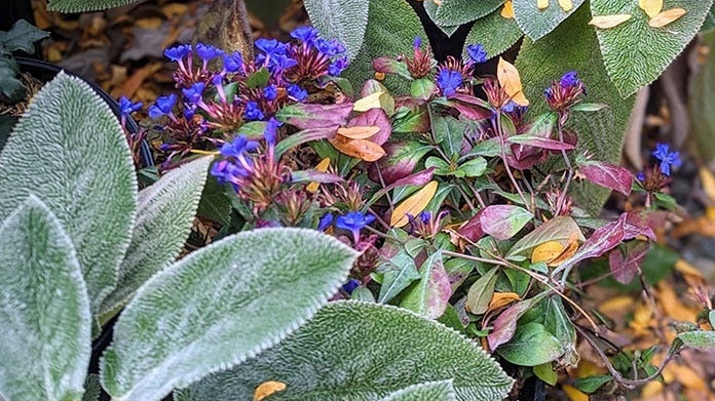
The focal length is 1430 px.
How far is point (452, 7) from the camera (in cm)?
93.0
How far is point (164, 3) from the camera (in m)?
1.16
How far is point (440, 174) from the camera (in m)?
0.85
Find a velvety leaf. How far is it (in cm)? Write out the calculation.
Location: (218, 326)
Opposite edges: (103, 379), (339, 242)
Size in pixels = sqrt((339 - 103)**2 + (379 - 242)**2) = 273 px
Actual size ~ 13.8 cm
Depth = focal length * actual size / size in pixels = 1430 * 13.8 / 273 = 72.3 cm
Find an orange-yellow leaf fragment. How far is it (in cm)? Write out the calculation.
Location: (511, 81)
Opposite edges: (499, 57), (522, 105)
Size in pixels = sqrt((522 - 499)**2 + (105 - 57)**2) = 53 px
Actual size ~ 3.2 cm
Depth = focal length * actual size / size in pixels = 1430 * 3.2 / 53 = 86.3 cm
